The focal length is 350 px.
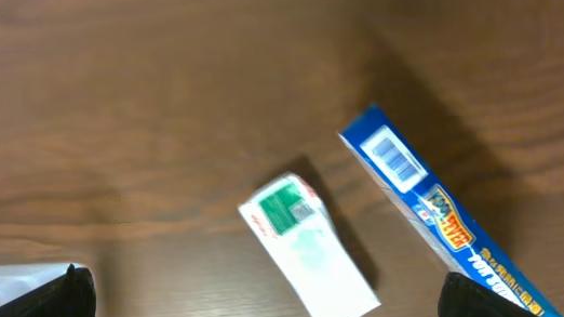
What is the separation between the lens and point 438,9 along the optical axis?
0.294m

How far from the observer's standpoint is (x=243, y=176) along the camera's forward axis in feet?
1.006

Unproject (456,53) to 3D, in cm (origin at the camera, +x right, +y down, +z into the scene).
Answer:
(14.0, -8.4, 29.0)

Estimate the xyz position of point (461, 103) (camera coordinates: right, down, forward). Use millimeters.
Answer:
(143, -44, 287)

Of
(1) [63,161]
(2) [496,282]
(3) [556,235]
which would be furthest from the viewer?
(1) [63,161]

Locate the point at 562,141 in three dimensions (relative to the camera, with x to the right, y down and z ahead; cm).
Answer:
(21.3, -1.3, 27.6)

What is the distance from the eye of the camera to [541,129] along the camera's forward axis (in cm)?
27.8

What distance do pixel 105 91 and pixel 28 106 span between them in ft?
0.283

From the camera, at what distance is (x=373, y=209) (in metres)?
0.291

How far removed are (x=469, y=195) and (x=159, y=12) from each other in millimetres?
313

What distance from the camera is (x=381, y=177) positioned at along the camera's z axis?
194 millimetres

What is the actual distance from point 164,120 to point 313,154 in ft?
0.459

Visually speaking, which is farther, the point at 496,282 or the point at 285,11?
the point at 285,11

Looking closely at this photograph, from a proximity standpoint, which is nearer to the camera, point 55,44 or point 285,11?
point 285,11

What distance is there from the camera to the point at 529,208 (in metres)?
0.276

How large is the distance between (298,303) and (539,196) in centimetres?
20.7

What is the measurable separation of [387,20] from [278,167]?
0.152 meters

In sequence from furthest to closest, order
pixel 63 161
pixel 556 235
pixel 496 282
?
pixel 63 161, pixel 556 235, pixel 496 282

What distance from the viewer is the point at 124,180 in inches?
12.65

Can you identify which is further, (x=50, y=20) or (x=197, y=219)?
(x=50, y=20)

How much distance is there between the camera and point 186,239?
31.0 centimetres

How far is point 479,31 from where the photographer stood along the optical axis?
0.947 ft

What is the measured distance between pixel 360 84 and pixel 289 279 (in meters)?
0.169
